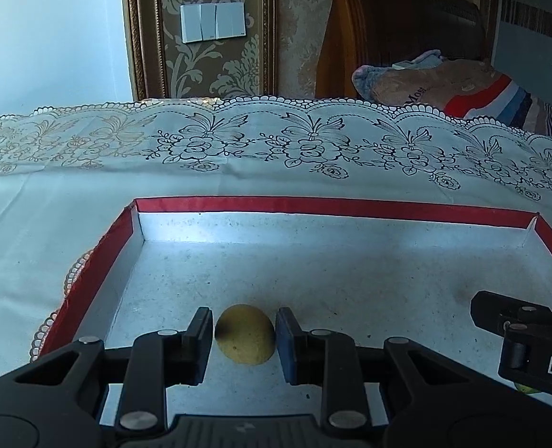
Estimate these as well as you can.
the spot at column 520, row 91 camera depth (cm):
151
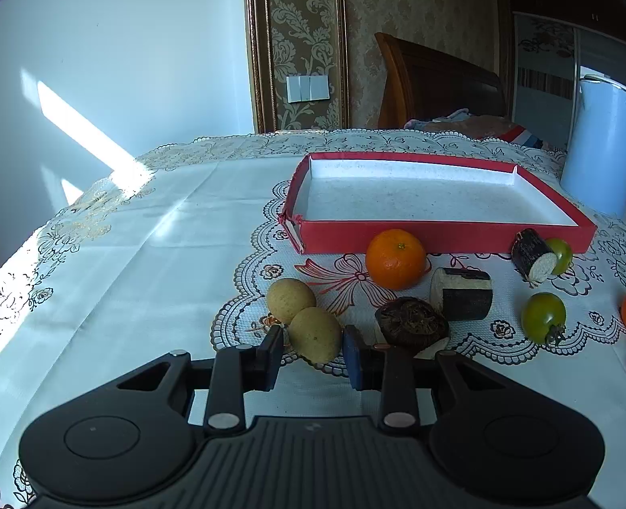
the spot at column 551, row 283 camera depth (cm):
20
